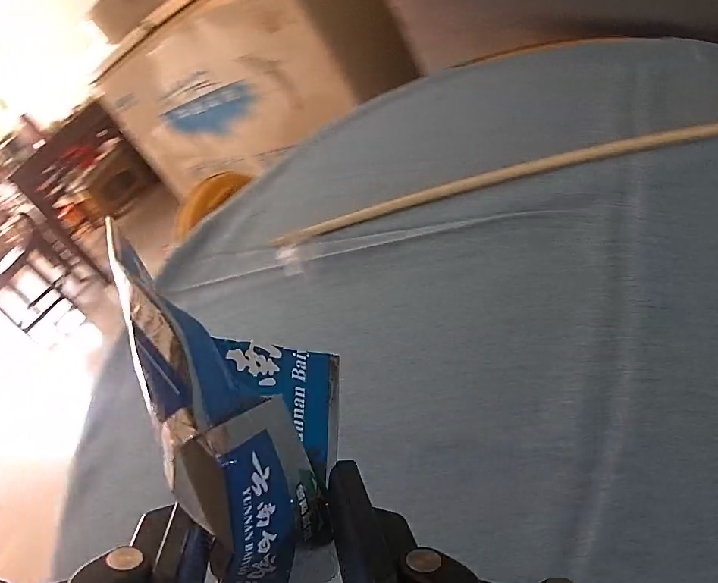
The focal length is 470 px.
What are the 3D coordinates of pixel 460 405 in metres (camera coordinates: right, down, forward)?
(0.054, 0.057, 0.235)

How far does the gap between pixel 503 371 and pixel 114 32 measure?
154.6 centimetres

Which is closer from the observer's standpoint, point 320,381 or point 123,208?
point 320,381

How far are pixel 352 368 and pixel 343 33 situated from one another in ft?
2.881

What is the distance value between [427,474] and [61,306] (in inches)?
109.74

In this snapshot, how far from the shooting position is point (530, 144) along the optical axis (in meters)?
0.378

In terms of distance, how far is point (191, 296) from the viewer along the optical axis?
0.426 m

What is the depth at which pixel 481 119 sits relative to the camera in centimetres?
44.5

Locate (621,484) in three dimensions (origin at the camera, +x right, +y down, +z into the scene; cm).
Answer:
(12.1, 7.8, 17.0)

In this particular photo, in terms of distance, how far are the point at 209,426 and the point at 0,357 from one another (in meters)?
3.221

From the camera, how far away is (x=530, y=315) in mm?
258

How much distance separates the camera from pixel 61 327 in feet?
7.021

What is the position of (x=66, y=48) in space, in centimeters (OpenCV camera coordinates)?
(-187.0, -176.9, 242.3)

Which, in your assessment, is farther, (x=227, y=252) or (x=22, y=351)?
(x=22, y=351)

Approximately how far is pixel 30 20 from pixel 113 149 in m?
1.260

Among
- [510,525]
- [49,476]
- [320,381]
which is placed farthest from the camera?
[49,476]

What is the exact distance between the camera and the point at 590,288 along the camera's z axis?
25.2 cm

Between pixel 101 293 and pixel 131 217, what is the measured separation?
903 millimetres

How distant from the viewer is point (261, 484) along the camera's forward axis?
84 millimetres

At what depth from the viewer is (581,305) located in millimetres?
247

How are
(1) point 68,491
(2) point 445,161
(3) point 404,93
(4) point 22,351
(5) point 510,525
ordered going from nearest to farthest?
(5) point 510,525 < (1) point 68,491 < (2) point 445,161 < (3) point 404,93 < (4) point 22,351

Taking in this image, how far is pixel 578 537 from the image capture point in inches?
6.41

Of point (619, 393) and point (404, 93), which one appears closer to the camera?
point (619, 393)
